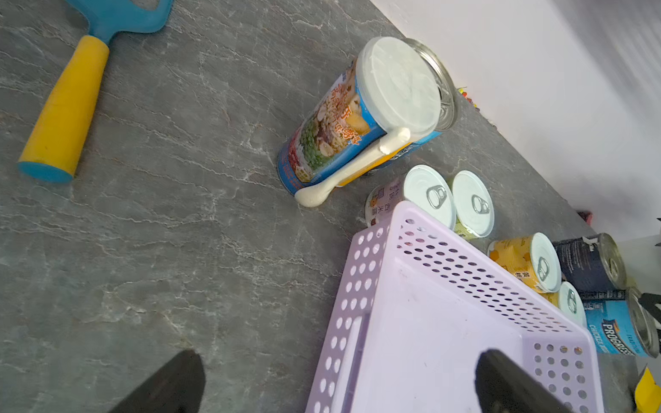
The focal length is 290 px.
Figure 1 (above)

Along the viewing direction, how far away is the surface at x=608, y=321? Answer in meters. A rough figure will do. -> 0.38
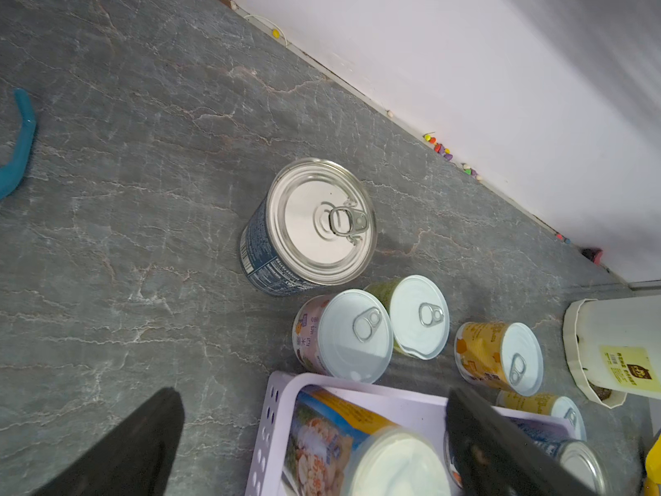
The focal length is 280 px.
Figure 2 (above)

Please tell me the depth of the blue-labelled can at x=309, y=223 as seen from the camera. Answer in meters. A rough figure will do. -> 0.19
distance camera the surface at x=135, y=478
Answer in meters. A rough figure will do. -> 0.07
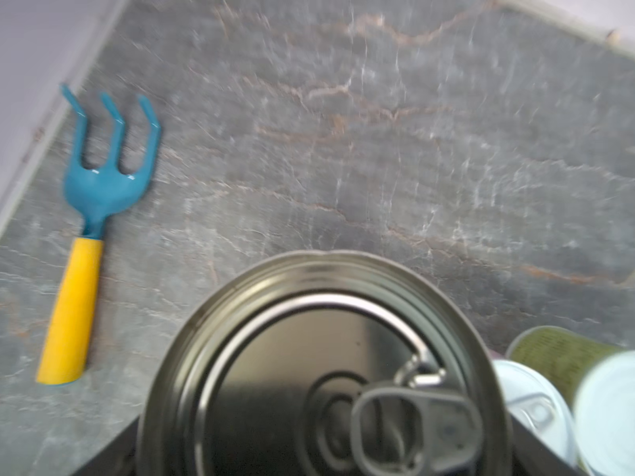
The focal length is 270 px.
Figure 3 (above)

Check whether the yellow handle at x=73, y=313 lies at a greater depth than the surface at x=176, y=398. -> Yes.
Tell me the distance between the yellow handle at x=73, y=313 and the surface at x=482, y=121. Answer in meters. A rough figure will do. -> 0.35
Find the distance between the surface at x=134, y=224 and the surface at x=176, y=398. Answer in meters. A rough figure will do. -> 0.21
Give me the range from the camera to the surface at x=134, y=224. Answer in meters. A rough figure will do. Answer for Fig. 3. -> 0.22
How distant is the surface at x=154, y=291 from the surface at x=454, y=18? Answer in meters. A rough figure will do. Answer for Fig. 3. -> 0.33
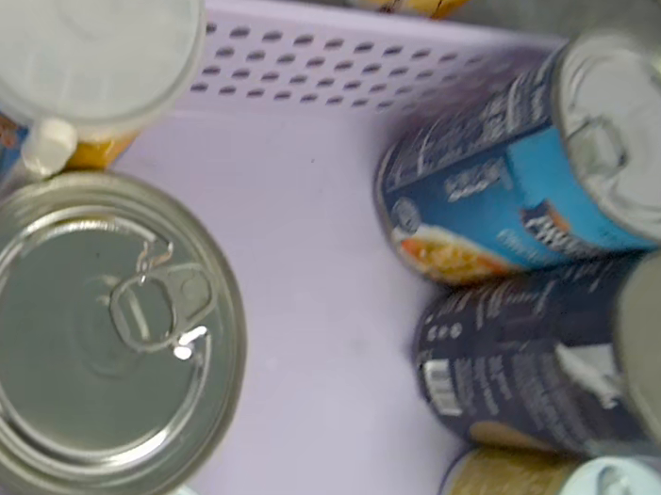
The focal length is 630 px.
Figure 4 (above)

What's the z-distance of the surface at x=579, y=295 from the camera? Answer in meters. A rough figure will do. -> 0.30
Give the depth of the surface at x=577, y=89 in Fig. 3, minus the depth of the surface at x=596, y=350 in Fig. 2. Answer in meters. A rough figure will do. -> -0.25
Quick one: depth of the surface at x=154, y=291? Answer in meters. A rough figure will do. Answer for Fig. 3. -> 0.22
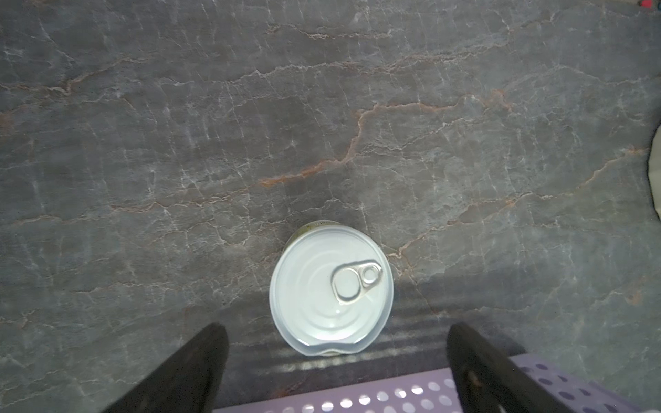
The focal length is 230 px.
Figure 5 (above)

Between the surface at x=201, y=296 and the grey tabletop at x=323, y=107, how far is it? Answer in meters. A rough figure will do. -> 0.18
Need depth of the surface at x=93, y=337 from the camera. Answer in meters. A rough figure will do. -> 0.17
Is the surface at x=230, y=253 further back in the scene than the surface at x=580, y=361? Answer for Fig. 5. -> No.
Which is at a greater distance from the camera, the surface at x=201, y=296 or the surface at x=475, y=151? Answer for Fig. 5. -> surface at x=475, y=151
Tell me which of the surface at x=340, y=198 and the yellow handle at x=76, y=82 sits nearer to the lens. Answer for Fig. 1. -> yellow handle at x=76, y=82
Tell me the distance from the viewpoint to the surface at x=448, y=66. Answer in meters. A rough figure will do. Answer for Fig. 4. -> 0.34
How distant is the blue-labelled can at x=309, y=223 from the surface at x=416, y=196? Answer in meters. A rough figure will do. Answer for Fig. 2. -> 0.26
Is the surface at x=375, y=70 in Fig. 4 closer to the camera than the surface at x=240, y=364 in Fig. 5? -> No.
